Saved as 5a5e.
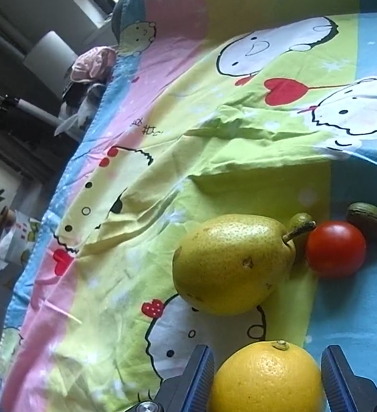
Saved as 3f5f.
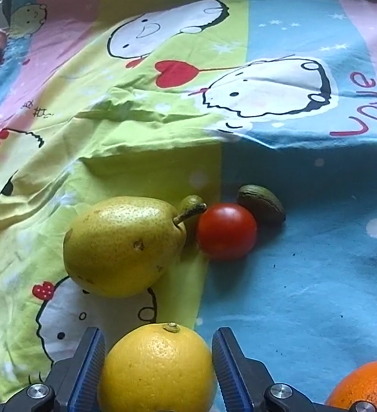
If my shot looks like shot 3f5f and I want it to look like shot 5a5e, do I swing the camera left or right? Left.
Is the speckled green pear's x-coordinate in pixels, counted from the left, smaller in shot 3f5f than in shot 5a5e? Yes.
